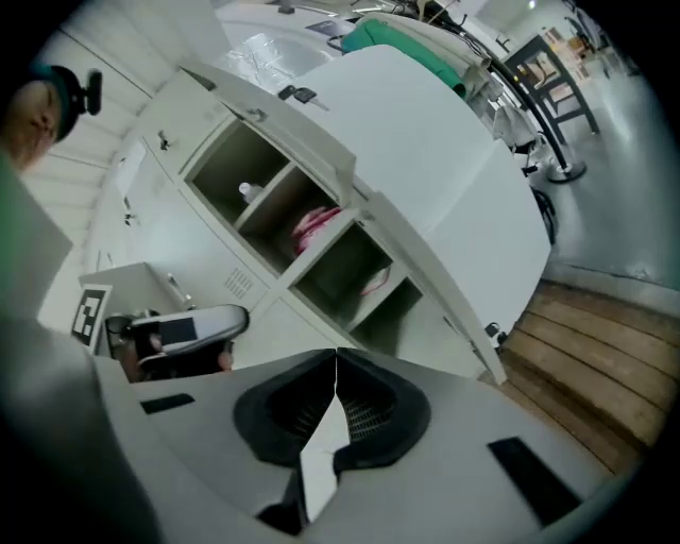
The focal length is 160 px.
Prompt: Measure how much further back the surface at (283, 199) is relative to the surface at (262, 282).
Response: ~0.140 m

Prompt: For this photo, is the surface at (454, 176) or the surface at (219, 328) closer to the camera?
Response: the surface at (219, 328)

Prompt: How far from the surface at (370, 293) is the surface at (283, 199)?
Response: ~0.442 m

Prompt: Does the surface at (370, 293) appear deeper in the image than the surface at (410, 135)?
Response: yes

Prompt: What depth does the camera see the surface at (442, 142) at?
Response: ~0.314 m

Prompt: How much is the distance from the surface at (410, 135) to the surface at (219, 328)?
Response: ~0.507 m

